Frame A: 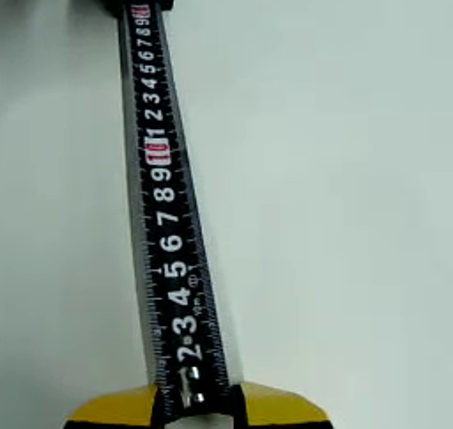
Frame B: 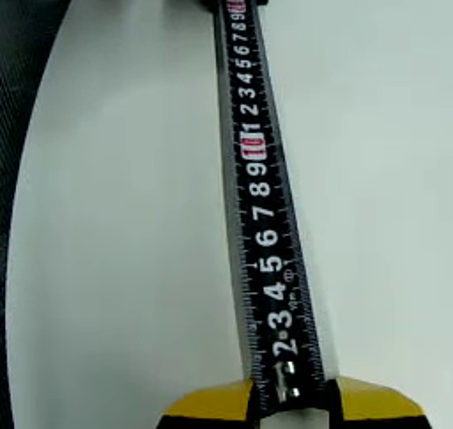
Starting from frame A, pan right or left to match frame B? Left
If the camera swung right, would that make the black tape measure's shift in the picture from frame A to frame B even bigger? No
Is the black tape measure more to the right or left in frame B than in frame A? Right
